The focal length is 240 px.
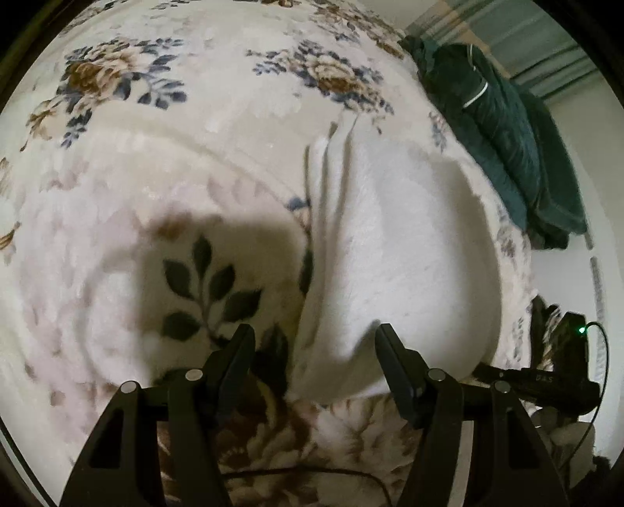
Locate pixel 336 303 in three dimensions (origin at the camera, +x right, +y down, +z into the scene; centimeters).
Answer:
(1.3, 2.4, 13.5)

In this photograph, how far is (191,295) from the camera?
0.139 m

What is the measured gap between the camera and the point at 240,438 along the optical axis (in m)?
0.128

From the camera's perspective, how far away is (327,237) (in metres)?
0.163

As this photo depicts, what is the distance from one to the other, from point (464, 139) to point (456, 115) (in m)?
0.064

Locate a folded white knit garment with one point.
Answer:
[394, 249]

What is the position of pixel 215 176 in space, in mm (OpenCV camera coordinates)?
(-73, -64, 160)

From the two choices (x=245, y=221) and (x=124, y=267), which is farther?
(x=245, y=221)

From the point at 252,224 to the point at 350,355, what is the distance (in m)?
0.112

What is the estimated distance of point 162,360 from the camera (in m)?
0.117

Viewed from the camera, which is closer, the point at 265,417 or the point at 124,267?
the point at 124,267

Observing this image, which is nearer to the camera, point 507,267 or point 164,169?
point 164,169

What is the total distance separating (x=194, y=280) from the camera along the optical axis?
14.2 centimetres

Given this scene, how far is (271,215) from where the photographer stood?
179mm

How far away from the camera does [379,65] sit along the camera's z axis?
36.4 cm

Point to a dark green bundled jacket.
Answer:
(503,129)

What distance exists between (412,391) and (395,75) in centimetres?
57.5

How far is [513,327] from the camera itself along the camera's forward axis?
403 millimetres

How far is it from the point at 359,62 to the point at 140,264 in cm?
47.0
